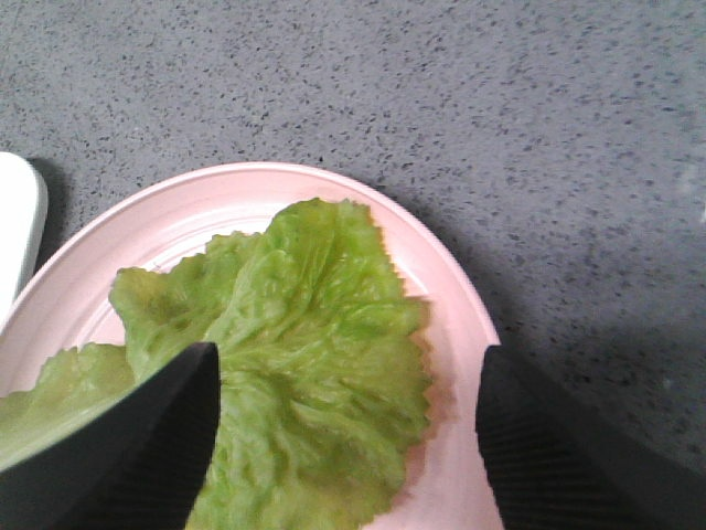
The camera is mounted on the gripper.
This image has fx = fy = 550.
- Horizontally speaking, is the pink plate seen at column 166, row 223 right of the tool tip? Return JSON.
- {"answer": false}
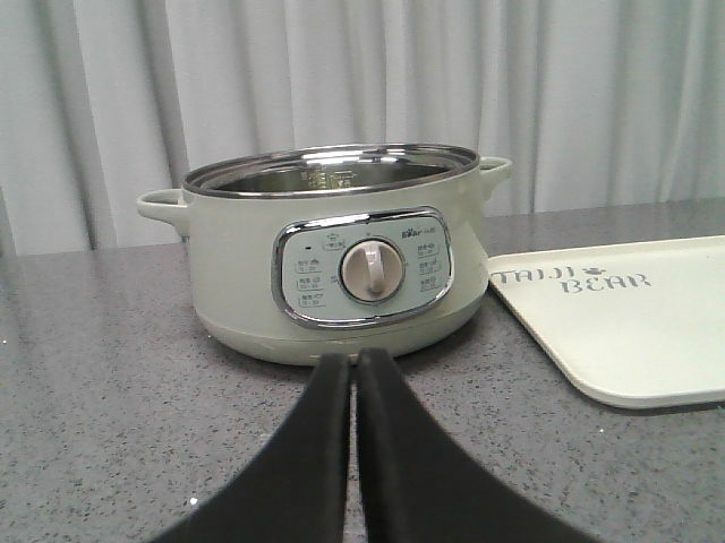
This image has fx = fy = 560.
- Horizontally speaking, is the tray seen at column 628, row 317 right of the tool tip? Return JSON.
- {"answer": true}
